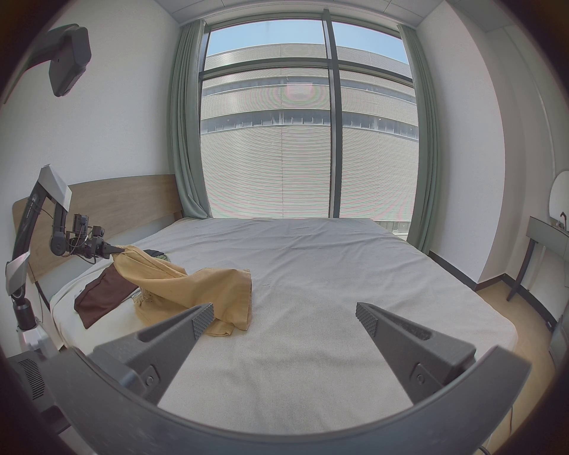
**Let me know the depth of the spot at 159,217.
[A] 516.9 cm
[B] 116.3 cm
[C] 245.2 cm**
B

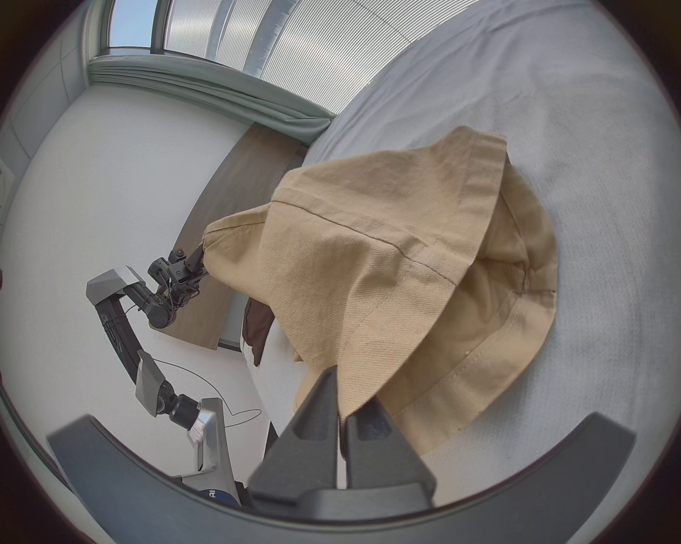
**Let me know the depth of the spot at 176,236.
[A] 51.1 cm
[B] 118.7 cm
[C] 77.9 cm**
C

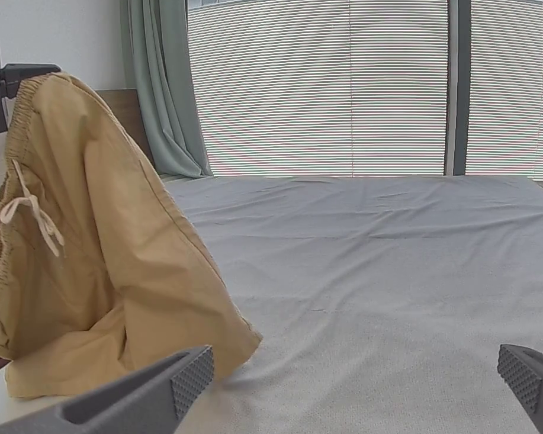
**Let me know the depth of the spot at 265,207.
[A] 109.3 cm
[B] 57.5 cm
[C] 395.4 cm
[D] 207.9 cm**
A

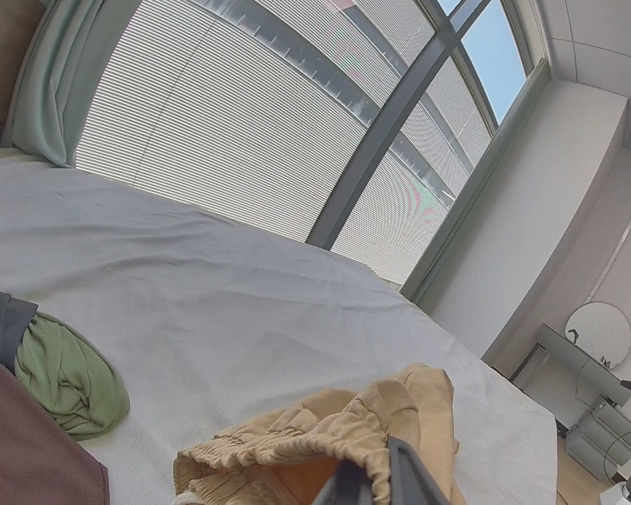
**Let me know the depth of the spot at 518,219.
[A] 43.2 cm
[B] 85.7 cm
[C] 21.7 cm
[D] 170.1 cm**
D

